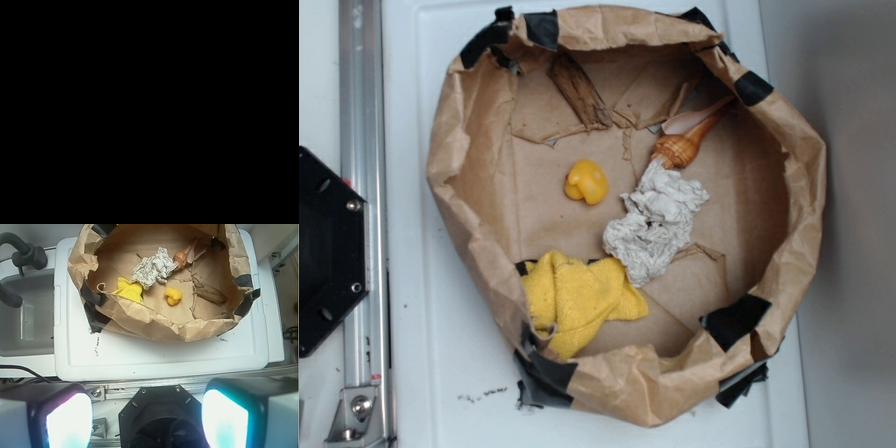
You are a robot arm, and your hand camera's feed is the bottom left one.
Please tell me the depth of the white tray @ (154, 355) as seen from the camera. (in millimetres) Approx. 295 mm.
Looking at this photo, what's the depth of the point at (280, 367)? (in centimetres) Approx. 29.4 cm.
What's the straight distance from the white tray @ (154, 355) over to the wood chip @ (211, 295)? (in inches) Approx. 6.1 in.
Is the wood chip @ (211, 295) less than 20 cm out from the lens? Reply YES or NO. NO.
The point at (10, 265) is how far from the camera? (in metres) Approx. 0.325 m.
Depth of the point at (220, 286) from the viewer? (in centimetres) Approx. 29.4 cm.
